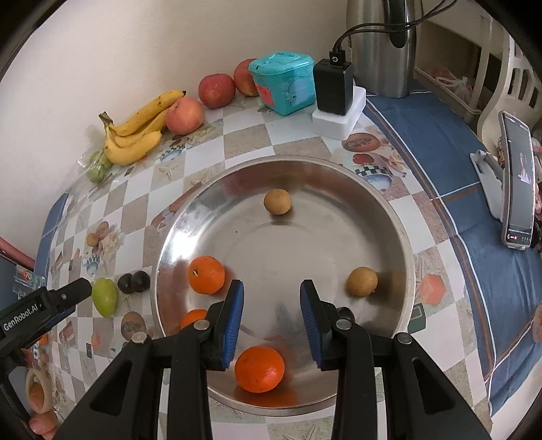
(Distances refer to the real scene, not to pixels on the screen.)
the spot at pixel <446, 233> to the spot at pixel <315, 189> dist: 15 cm
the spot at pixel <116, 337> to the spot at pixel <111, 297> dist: 6 cm
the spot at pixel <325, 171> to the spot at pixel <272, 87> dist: 16 cm
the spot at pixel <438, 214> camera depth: 17 cm
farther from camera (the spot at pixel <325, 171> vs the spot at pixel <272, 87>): the spot at pixel <272, 87>
